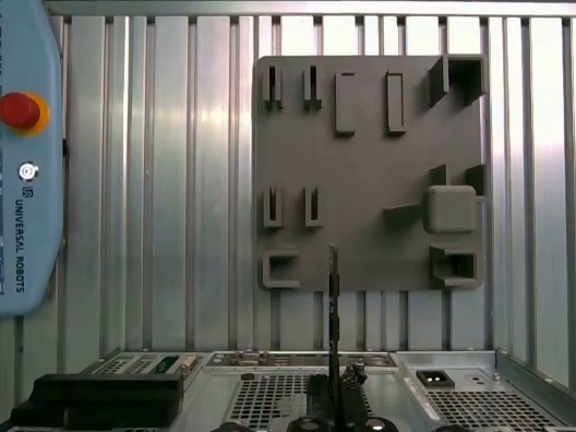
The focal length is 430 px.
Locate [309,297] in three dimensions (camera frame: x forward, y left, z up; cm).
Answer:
(39.8, -2.0, -7.5)

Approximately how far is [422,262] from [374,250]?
0.045 m

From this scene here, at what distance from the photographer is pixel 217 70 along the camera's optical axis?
0.406 meters

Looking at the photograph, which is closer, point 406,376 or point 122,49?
point 406,376

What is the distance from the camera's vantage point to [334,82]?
15.50 inches

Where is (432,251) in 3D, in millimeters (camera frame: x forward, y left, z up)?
(384, -130, -32)

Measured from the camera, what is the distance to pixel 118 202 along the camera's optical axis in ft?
1.333

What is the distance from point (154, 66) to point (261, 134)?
0.121m

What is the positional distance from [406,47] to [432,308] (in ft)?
0.806

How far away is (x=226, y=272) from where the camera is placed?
40.1cm

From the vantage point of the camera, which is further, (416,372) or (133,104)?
(133,104)

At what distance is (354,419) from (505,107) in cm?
37.1

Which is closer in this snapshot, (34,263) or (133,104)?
(34,263)

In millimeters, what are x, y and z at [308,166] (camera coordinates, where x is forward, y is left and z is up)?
(395, -19, 45)

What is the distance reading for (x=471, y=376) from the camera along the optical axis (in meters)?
0.357

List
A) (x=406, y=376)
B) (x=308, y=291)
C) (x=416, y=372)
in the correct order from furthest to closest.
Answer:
1. (x=308, y=291)
2. (x=416, y=372)
3. (x=406, y=376)

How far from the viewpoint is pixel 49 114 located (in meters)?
0.376

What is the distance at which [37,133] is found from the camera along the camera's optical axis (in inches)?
14.80

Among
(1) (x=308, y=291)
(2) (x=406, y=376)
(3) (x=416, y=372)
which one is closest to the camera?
(2) (x=406, y=376)

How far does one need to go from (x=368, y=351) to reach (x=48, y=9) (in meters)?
0.438

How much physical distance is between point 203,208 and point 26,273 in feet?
0.518

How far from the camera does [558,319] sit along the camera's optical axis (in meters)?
0.390

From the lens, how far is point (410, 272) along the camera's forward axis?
391 millimetres
